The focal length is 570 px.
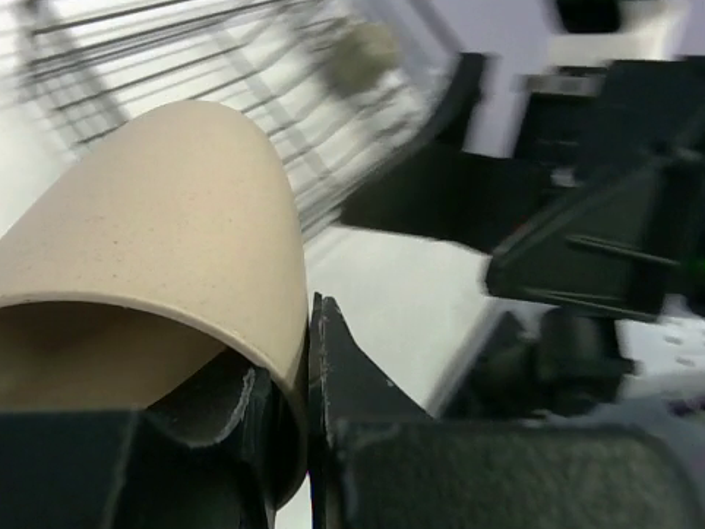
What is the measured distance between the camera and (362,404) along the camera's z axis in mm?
79

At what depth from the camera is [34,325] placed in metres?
0.14

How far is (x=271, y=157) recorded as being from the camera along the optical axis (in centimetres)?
16.0

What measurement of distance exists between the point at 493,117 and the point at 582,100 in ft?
1.67

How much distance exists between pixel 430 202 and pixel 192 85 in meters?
0.32

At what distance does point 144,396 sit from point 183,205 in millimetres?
62

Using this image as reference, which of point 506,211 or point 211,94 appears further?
point 211,94

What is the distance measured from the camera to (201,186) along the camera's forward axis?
119mm

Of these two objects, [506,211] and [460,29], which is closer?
[506,211]

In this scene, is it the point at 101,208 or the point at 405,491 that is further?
the point at 101,208

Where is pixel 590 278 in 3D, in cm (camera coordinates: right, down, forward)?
(8.7, 0.5, 21.3)

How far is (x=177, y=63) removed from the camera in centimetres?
51.2

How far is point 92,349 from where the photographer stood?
0.15m

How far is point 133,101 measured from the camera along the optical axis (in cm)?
46.8

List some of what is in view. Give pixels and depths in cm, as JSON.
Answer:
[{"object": "cup", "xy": [144, 252], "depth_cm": 9.5}]

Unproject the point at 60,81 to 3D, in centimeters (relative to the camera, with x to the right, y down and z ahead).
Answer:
(-23.2, -14.6, 43.4)

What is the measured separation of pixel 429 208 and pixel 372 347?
10.28 inches

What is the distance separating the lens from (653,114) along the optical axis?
8.54 inches
